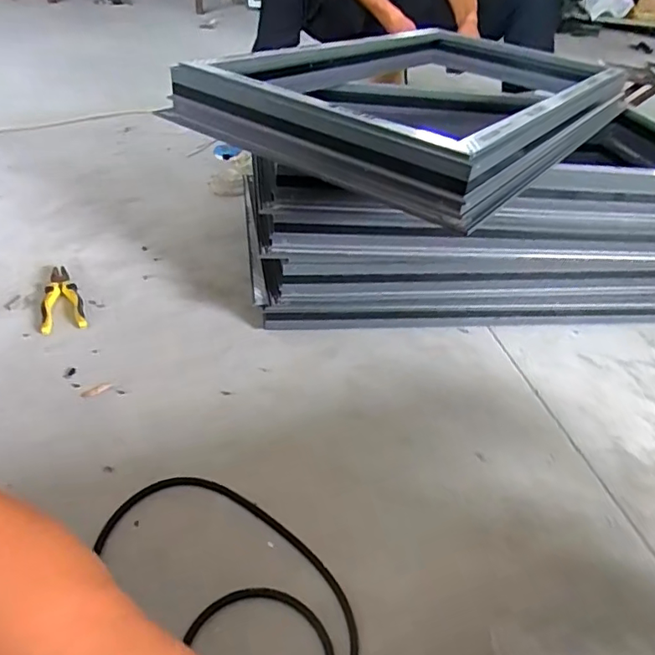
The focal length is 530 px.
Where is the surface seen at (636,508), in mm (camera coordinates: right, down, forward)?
(424, 249, 724)

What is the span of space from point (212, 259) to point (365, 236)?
391 millimetres

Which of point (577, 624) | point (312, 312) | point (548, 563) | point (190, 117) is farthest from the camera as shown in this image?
point (312, 312)

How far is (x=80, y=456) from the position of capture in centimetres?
70.8

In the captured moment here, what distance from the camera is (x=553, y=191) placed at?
33.21 inches

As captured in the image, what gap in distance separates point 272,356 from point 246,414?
12.8cm

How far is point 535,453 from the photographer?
0.786m

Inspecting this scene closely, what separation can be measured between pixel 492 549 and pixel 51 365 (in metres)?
0.685

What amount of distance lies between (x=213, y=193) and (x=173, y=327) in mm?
561

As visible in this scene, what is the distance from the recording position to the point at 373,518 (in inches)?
26.27

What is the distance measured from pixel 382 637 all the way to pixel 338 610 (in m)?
0.054

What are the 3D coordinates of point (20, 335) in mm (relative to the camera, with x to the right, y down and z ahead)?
(-507, 13, 872)

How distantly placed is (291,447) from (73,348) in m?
0.403

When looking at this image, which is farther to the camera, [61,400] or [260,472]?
[61,400]

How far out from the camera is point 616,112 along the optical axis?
1.117m

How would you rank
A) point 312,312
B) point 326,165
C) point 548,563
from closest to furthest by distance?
1. point 548,563
2. point 326,165
3. point 312,312

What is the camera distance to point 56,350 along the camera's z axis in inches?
33.06

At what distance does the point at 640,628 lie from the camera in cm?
57.4

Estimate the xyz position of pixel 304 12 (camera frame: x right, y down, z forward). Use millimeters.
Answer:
(-54, -733, 1228)

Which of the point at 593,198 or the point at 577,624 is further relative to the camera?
the point at 593,198

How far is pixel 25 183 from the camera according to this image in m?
1.280

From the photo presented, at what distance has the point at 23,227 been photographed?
1128 mm

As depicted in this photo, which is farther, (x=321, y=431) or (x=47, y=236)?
(x=47, y=236)
